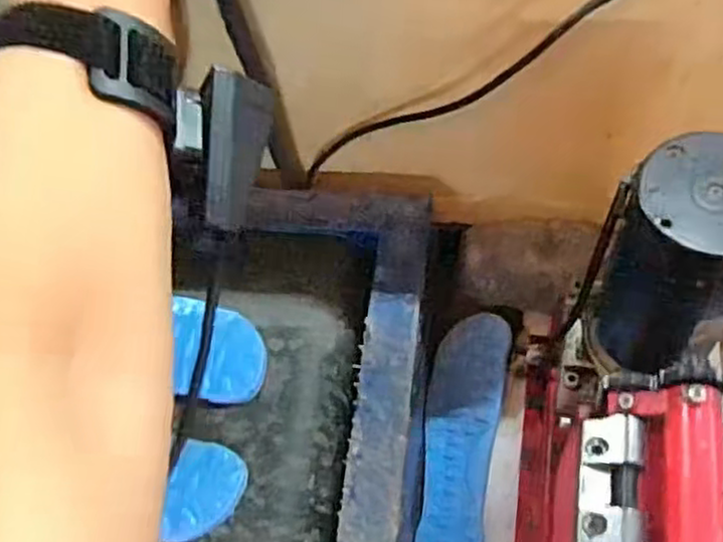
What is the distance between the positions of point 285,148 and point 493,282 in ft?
0.694

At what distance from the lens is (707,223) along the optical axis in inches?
15.13

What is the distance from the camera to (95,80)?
262 mm

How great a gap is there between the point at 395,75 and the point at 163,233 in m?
0.327

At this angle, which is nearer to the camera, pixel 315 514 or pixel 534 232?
pixel 315 514

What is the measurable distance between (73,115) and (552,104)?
0.419m

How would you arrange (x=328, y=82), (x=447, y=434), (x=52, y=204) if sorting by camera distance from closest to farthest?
(x=52, y=204), (x=328, y=82), (x=447, y=434)

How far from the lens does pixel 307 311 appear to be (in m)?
0.615

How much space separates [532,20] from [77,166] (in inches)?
14.37

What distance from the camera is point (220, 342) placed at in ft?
1.929

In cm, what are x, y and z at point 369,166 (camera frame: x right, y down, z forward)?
(1.0, -8.9, 66.1)

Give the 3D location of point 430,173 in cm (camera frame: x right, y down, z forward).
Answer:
(6.4, -8.4, 65.8)

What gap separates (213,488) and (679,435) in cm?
33.4

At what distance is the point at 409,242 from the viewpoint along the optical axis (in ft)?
2.052

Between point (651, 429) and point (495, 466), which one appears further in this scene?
point (495, 466)

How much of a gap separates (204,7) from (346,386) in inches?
11.49

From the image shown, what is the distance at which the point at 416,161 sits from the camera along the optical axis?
0.653 m

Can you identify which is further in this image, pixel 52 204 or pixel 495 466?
pixel 495 466

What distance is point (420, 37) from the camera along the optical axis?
0.528m

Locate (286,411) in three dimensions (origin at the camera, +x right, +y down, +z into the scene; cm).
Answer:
(-5.8, 11.2, 57.0)

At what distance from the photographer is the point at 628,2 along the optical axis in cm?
47.9

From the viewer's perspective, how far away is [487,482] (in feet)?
1.990

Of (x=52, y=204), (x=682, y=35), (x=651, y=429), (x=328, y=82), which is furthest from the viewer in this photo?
(x=328, y=82)
